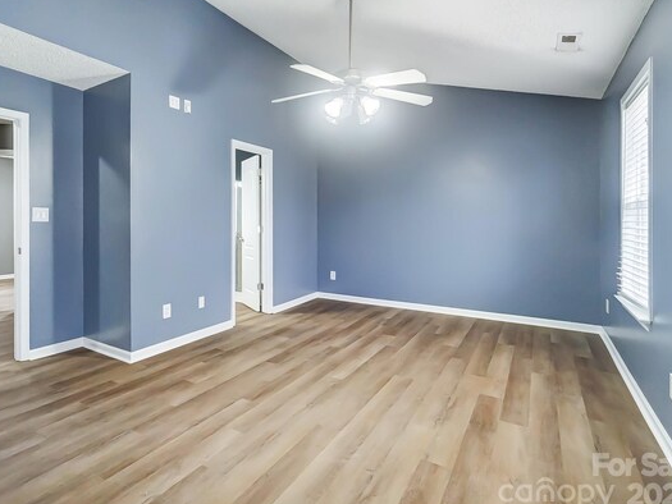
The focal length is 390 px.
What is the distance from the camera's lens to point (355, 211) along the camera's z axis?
594cm

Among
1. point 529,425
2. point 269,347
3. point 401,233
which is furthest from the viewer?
point 401,233

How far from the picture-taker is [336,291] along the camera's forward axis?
617 cm

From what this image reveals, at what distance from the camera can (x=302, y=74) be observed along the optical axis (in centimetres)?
552

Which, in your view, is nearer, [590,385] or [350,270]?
[590,385]

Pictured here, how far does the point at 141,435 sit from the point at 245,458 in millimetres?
675

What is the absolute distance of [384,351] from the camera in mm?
3847

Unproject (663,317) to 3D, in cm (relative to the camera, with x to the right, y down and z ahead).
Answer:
(188, 38, 233)

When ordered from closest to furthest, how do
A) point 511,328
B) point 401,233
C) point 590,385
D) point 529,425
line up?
point 529,425, point 590,385, point 511,328, point 401,233

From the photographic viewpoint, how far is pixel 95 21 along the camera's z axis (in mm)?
2911

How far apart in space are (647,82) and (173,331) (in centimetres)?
425

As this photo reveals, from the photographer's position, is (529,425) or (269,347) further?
(269,347)

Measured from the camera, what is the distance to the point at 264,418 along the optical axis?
245 cm

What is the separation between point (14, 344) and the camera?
135 inches

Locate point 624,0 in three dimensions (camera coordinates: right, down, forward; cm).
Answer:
(185, -162, 263)

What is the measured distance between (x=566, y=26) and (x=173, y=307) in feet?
13.2

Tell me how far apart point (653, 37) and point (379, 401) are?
295 cm

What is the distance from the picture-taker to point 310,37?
4289mm

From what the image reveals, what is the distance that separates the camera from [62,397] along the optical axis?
2.62 m

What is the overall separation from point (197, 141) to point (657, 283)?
3859 millimetres

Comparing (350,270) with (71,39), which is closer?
(71,39)

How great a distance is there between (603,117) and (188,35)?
436cm

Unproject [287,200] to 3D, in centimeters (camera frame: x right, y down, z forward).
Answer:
(-69, -72, 541)
